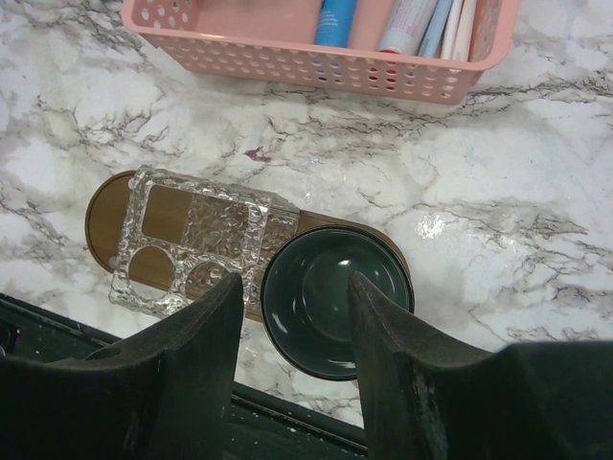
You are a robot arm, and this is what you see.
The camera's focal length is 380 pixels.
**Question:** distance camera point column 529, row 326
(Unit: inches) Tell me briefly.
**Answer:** 11.8 inches from the camera.

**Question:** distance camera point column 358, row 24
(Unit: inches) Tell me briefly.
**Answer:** 13.6 inches from the camera.

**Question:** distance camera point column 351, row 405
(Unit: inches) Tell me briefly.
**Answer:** 12.7 inches from the camera.

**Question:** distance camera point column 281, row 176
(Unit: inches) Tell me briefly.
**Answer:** 13.9 inches from the camera.

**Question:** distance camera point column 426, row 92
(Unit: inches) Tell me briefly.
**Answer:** 12.1 inches from the camera.

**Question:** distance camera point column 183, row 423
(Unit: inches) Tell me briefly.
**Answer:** 3.1 inches from the camera.

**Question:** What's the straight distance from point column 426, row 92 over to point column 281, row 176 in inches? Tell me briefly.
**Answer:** 5.7 inches

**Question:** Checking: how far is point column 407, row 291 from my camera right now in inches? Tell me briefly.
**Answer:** 8.3 inches, roughly.

